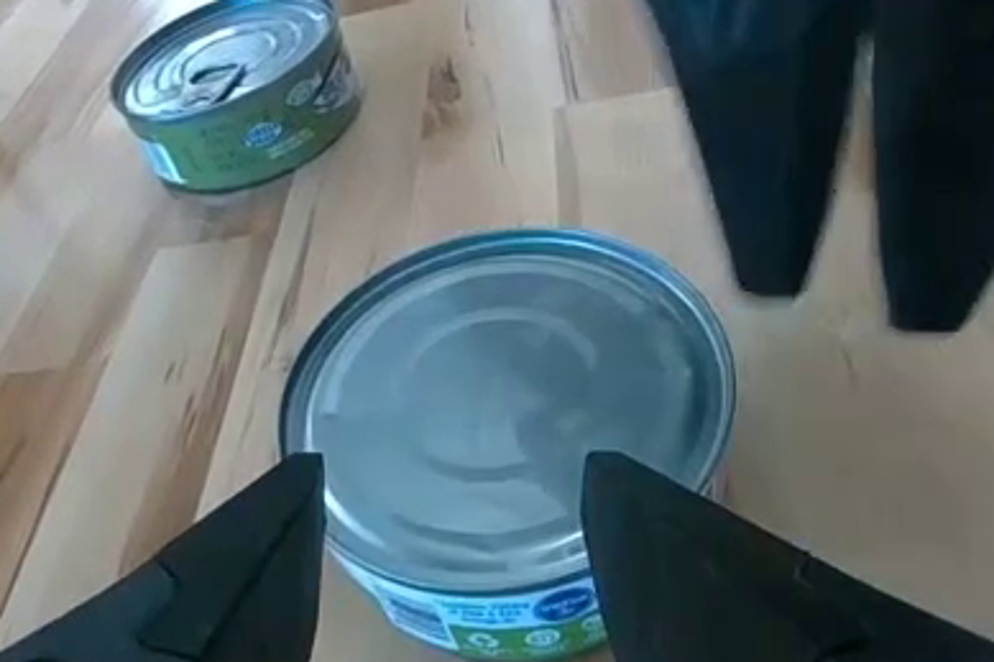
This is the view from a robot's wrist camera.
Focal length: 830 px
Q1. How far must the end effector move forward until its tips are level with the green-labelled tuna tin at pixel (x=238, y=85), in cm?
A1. Approx. 19.0 cm.

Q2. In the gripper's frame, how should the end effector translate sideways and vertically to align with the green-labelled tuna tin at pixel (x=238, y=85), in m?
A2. It's 0.060 m to the left and 0.044 m up in the gripper's frame.

